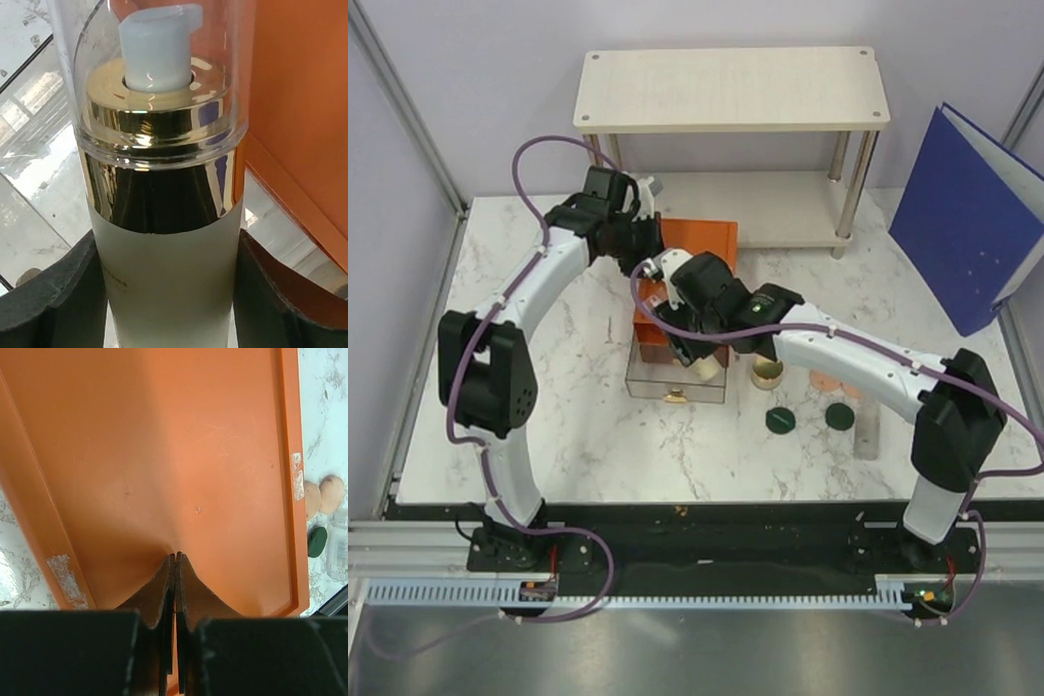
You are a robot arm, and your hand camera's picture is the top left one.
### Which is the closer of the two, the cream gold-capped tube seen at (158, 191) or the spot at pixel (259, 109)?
The nearer one is the cream gold-capped tube seen at (158, 191).

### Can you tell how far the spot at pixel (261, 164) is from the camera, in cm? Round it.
The spot at pixel (261, 164) sits about 15 cm away.

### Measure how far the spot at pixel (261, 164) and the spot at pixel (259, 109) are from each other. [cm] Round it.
I get 2 cm.

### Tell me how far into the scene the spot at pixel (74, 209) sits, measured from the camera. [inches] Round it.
12 in or so.

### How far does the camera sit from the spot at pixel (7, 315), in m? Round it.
0.07 m or so.

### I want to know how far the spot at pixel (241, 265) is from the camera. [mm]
Approximately 118 mm.

